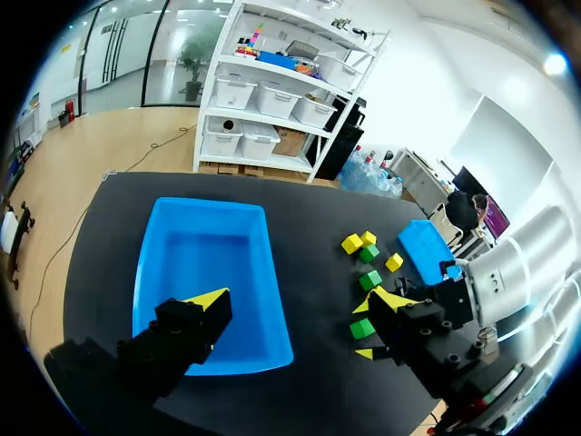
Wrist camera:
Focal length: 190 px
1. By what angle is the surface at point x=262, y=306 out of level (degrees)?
83°.
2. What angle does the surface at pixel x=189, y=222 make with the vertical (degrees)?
3°.
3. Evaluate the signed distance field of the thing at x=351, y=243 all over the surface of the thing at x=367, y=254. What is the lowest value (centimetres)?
1.1 centimeters.
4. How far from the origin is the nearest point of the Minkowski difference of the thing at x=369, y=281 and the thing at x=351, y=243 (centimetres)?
6.1 centimeters.
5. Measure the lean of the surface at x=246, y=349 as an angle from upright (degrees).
89°.
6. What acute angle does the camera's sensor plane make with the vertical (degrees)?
43°.
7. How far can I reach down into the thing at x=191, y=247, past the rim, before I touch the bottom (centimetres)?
6.9 centimeters.
